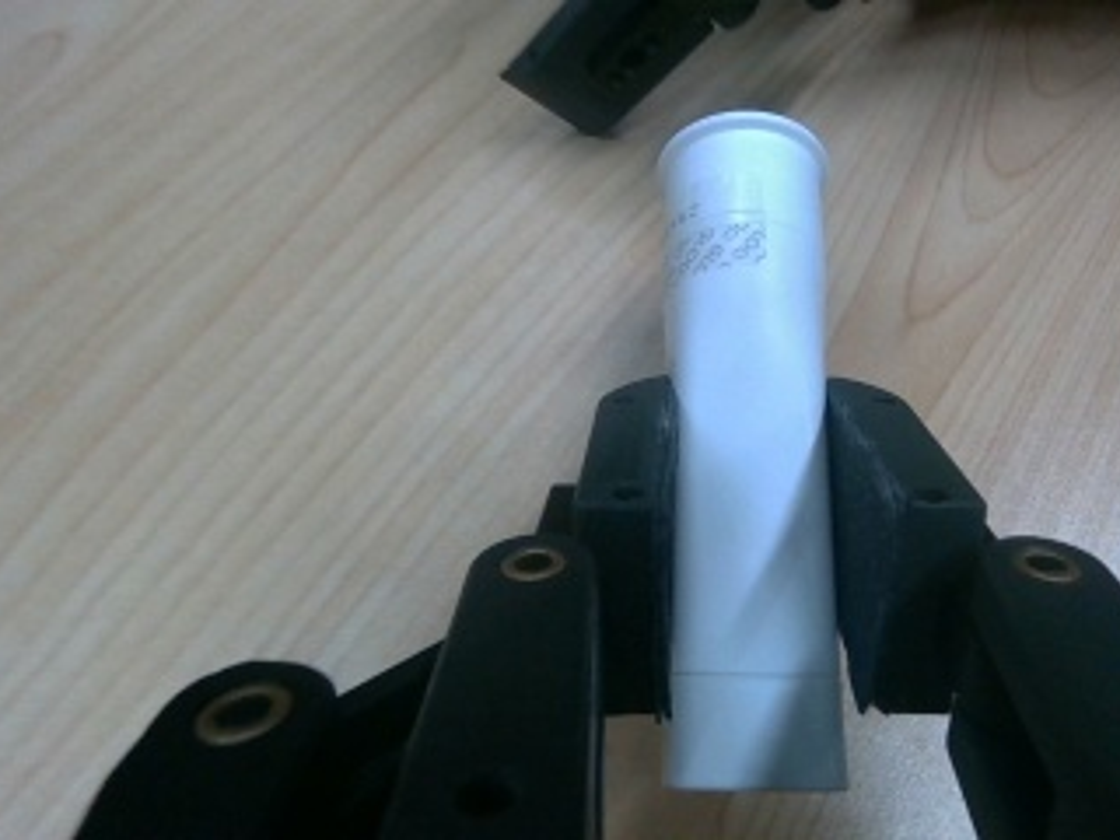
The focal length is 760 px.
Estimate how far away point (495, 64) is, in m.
0.185
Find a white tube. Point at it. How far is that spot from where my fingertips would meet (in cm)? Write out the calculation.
Where the fingertips would meet: at (740, 471), depth ~ 11.4 cm
White tube: at (747, 351), depth ~ 9.9 cm
Ahead = object depth - fingertip depth = 9.9 - 11.4 = -1.5 cm
Right of the fingertips ~ 0.0 cm
Down from the fingertips ~ -1.6 cm
Total distance = sqrt(ahead**2 + right**2 + down**2) = sqrt((-1.5)**2 + 0.0**2 + (-1.6)**2) = 2.2 cm
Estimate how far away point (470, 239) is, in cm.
15.9
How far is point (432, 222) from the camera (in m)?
0.161
